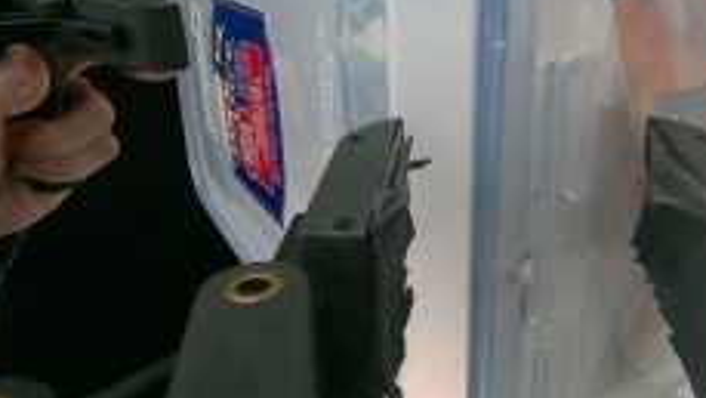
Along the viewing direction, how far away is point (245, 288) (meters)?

approximately 0.074 meters

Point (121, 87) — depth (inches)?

approximately 47.4 inches

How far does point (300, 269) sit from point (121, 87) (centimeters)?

approximately 120.8 centimeters

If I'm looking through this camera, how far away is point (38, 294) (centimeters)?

approximately 126.0 centimeters

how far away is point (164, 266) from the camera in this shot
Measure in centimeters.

approximately 135.1 centimeters

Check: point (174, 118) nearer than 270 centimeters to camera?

yes

